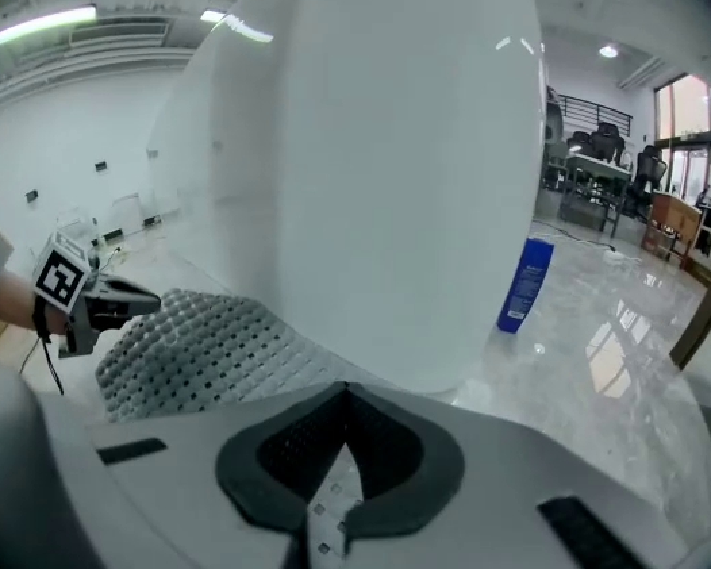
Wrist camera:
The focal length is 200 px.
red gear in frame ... 0
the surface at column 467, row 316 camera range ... 21.0 centimeters
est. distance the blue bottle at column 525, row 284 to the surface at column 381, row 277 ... 25.3 centimeters
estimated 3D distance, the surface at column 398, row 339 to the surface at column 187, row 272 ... 76.8 centimeters
